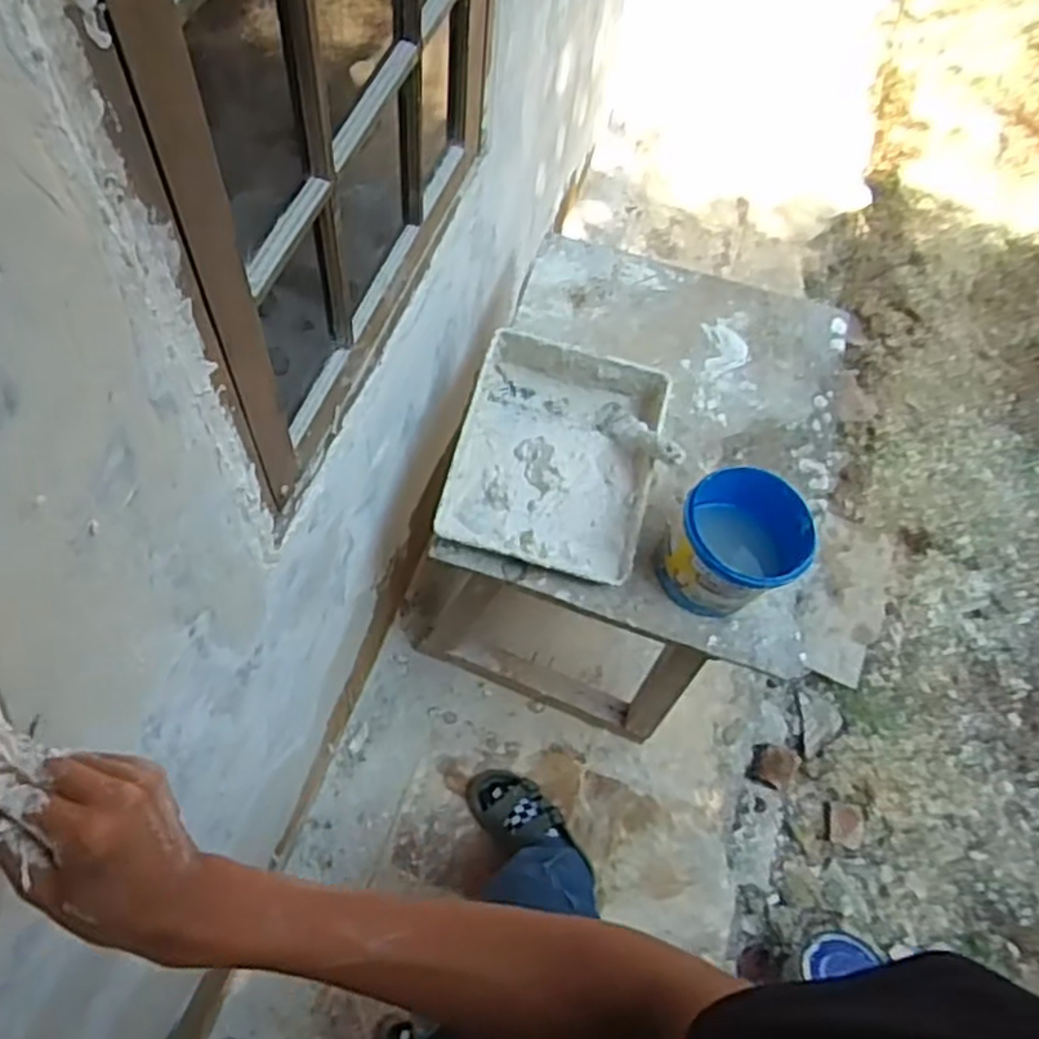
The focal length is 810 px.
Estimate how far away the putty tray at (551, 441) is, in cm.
120.8
